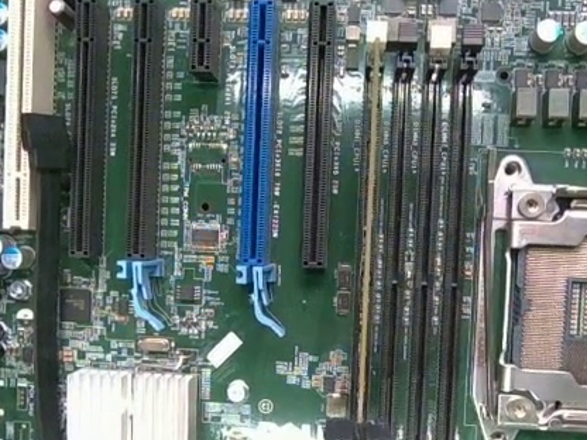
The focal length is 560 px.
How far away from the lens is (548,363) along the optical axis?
7.10 inches

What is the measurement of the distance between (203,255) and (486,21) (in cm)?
12.7

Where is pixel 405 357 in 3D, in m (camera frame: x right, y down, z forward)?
(0.039, 0.047, 0.187)

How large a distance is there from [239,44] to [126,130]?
1.98 inches

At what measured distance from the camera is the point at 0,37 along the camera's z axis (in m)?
0.201

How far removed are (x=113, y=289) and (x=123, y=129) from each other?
0.189 feet

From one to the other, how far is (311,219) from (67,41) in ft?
0.358

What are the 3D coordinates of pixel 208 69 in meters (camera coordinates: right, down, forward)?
(-0.028, -0.050, 0.191)

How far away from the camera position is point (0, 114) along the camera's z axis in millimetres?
209

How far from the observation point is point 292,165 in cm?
19.6

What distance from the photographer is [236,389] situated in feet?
0.633

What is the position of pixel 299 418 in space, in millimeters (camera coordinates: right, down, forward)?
(2, 70, 191)

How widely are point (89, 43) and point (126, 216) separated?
0.060 metres

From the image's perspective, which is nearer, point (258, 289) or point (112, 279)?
point (258, 289)

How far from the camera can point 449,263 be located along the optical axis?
7.36 inches

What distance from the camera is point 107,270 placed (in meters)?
0.203

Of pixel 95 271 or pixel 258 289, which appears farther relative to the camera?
pixel 95 271

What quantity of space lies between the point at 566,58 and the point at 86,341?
7.71 inches

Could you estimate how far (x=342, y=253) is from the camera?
0.633 ft

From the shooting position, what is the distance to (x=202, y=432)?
0.640ft
